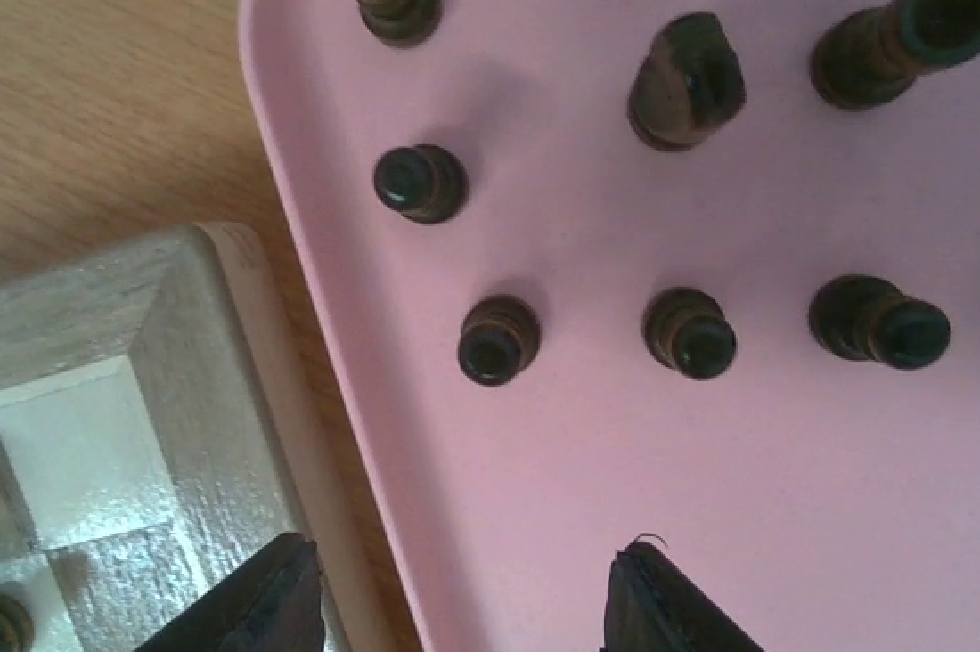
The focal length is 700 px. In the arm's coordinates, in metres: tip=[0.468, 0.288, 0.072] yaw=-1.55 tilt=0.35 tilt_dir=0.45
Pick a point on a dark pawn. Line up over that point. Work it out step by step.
Dark pawn: pixel (943, 20)
Going straight down, the gripper lands at: (508, 459)
Error right in the picture ≈ 0.063 m
Error up in the picture ≈ 0.077 m
Picture right, in the arm's axes = (cos(yaw), sin(yaw)) = (cos(-1.55), sin(-1.55)) = (0.021, -1.000)
Picture up, in the arm's axes = (-sin(yaw), cos(yaw)) = (1.000, 0.021)
Move = error right × picture right + error up × picture up = 0.063 × (0.021, -1.000) + 0.077 × (1.000, 0.021) = (0.078, -0.061) m
New position = tip + move = (0.468, 0.288) + (0.078, -0.061) = (0.546, 0.227) m
Length of the move = √(0.078² + (-0.061)²) = 0.099 m
Lined up before moving (within 0.02 m)? 0.099 ≥ 0.02, so no
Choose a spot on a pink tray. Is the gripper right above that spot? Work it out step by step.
Pink tray: pixel (843, 501)
Going straight down, the gripper lands at: (508, 459)
Error right in the picture ≈ 0.067 m
Error up in the picture ≈ -0.005 m
Picture right, in the arm's axes = (cos(yaw), sin(yaw)) = (cos(-1.55), sin(-1.55)) = (0.021, -1.000)
Picture up, in the arm's axes = (-sin(yaw), cos(yaw)) = (1.000, 0.021)
Move = error right × picture right + error up × picture up = 0.067 × (0.021, -1.000) + (-0.005) × (1.000, 0.021) = (-0.004, -0.067) m
New position = tip + move = (0.468, 0.288) + (-0.004, -0.067) = (0.464, 0.221) m
Length of the move = √((-0.004)² + (-0.067)²) = 0.067 m
Lined up (within 0.02 m)? 0.067 ≥ 0.02, so no
